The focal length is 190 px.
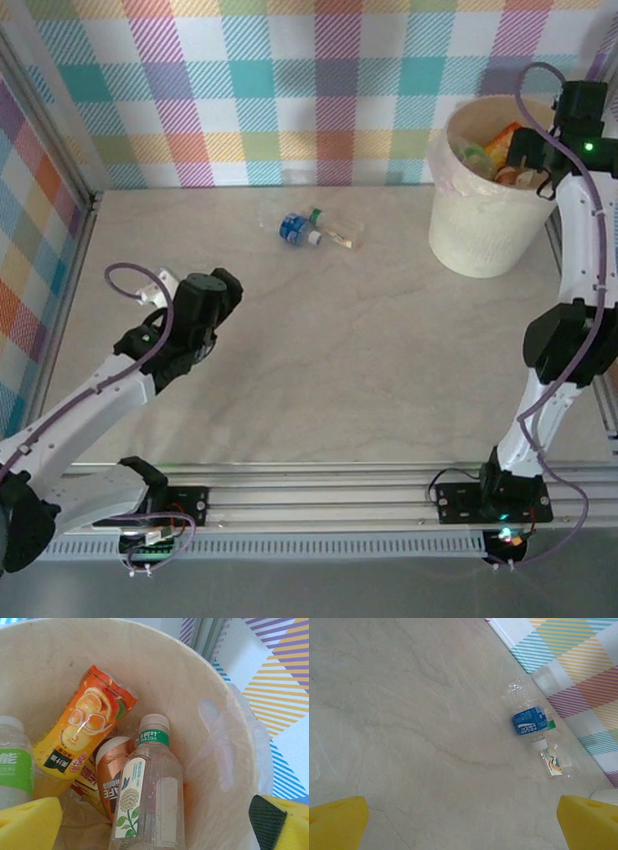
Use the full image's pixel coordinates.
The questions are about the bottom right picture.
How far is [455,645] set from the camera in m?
0.39

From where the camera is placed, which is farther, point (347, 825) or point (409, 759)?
point (409, 759)

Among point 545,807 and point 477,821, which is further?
point 545,807

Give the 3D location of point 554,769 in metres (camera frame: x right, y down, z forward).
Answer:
(0.212, 0.080, 0.428)

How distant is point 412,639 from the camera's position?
0.33 m

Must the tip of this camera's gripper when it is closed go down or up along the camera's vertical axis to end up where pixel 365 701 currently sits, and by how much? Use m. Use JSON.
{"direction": "up", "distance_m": 0.080}

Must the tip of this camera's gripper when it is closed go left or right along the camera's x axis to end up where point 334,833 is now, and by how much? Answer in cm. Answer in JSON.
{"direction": "left", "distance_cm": 4.8}

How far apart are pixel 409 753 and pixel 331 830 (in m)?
0.21

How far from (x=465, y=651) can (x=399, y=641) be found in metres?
0.14

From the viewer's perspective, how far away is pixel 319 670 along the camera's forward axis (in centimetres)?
23.7

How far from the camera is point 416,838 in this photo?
0.820ft

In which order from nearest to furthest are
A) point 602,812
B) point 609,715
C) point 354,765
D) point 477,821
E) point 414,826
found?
point 602,812, point 354,765, point 414,826, point 477,821, point 609,715

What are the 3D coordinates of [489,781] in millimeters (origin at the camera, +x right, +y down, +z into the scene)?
(53, 86, 346)

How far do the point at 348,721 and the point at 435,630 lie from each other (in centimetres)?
24.3

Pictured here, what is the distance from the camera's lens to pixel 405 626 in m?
0.33

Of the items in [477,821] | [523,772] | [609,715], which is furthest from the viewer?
[609,715]

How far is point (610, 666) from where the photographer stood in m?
0.42

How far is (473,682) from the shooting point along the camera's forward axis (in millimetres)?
389

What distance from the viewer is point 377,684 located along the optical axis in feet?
0.90

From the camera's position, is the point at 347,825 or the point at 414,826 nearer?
the point at 347,825

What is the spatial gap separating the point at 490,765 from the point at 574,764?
32.4 centimetres

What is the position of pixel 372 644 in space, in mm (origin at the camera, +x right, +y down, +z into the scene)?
(-134, -138, 287)

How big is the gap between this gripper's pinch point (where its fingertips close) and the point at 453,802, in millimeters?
213

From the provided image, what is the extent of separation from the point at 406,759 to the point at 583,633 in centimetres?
44.5

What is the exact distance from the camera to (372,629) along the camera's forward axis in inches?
11.51

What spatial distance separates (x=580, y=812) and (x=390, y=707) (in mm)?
261

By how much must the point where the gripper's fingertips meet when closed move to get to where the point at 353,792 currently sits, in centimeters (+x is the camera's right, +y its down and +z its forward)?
(-12.8, 3.3, 13.2)
